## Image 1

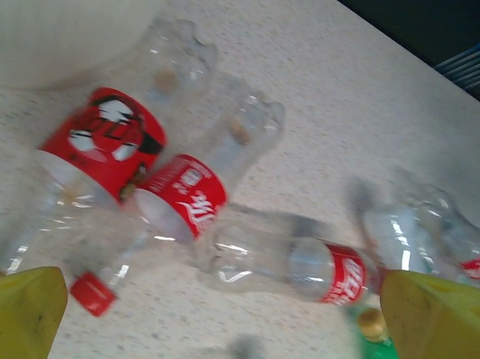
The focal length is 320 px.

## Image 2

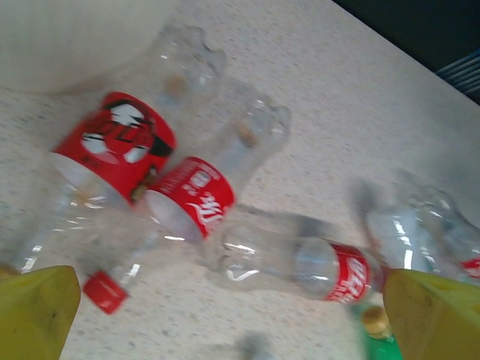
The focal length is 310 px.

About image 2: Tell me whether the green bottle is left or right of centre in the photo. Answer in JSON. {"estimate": "right"}
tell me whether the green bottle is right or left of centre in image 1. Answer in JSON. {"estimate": "right"}
